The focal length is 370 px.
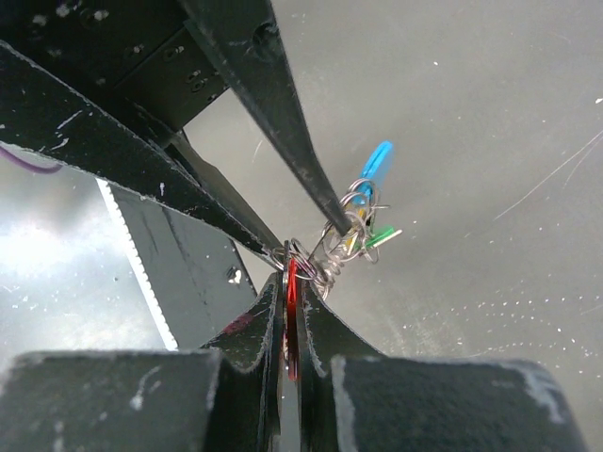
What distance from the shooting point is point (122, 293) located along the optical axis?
17.71 inches

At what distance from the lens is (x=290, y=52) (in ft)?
1.367

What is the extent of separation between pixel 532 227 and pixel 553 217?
0.021m

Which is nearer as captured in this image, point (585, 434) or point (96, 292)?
point (585, 434)

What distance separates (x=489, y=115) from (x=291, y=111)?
34.2 cm

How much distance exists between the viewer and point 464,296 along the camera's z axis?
1.245ft

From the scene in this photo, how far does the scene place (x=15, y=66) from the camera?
0.069m

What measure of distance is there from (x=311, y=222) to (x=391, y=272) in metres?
0.102

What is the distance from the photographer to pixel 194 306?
0.432m

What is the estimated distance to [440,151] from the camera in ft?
1.263

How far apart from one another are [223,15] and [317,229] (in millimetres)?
331

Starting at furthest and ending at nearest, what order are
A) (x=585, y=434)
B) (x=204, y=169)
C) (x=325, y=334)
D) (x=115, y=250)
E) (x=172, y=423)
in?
(x=115, y=250)
(x=585, y=434)
(x=204, y=169)
(x=325, y=334)
(x=172, y=423)

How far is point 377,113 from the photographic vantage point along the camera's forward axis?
39.8 cm

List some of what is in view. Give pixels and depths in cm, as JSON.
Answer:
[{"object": "red key", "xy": [291, 301], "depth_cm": 11.0}]

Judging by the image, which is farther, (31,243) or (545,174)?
(31,243)

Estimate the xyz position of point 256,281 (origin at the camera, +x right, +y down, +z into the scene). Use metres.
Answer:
(-0.051, 0.060, 0.422)

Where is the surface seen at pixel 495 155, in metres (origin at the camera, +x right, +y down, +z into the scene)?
(0.198, -0.075, 0.375)

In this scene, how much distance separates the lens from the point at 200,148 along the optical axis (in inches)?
17.23
